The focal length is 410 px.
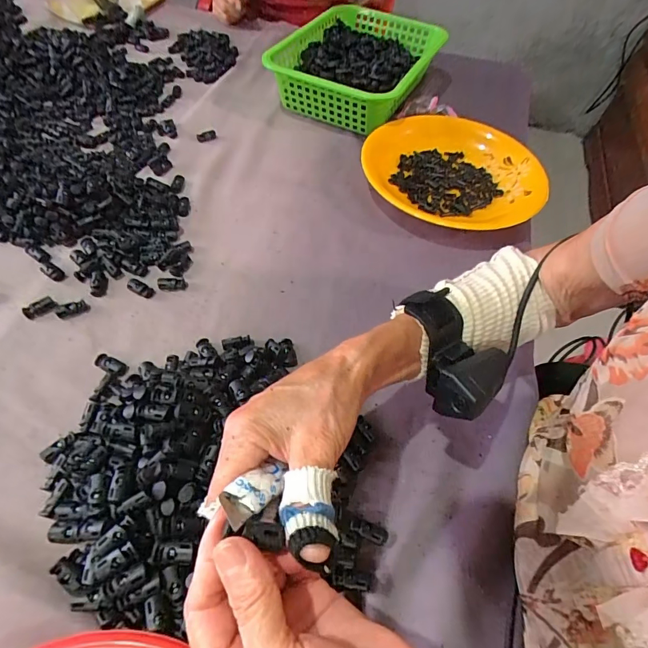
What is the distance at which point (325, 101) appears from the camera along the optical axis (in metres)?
0.600

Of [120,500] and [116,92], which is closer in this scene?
[120,500]

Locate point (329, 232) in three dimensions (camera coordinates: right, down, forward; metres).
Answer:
(0.007, -0.117, 0.515)

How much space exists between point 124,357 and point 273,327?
0.144m

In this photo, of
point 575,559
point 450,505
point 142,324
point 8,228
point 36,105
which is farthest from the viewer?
point 36,105

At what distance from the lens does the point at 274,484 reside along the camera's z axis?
0.216m

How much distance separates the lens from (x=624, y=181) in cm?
135.0

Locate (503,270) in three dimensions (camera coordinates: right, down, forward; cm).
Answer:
(14.9, -4.5, 33.4)

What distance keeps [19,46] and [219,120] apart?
37.9cm

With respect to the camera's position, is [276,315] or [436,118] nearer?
[276,315]

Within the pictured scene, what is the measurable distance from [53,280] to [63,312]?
0.053 metres

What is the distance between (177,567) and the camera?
11.24 inches

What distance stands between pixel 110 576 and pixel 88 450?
0.098 m

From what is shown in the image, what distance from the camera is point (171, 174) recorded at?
55.2 centimetres

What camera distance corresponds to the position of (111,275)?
1.472 ft

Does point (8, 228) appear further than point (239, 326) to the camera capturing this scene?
Yes

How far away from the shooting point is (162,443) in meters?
0.319

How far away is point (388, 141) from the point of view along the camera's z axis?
576 millimetres

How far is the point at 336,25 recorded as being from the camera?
0.707 metres

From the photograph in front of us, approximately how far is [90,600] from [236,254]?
33.5cm

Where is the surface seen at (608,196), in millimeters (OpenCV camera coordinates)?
(1003, -451, 1399)

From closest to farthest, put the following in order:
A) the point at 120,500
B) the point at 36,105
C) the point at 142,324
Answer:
the point at 120,500 → the point at 142,324 → the point at 36,105

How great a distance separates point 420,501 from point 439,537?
1.11 inches
